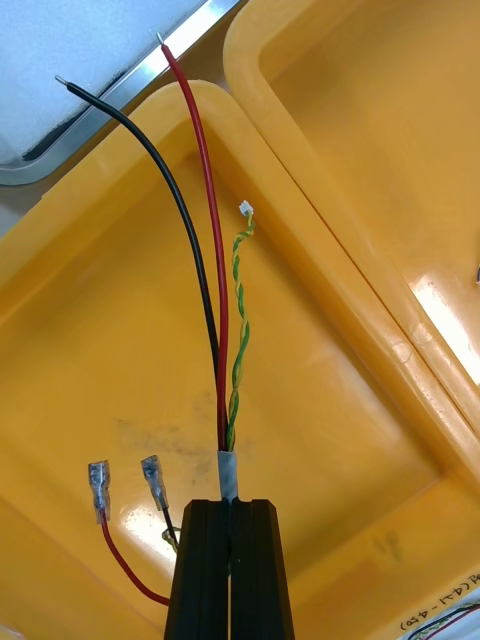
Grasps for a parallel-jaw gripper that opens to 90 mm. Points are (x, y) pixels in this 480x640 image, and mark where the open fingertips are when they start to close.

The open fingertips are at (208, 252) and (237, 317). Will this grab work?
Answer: No

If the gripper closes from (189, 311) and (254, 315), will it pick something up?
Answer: Yes

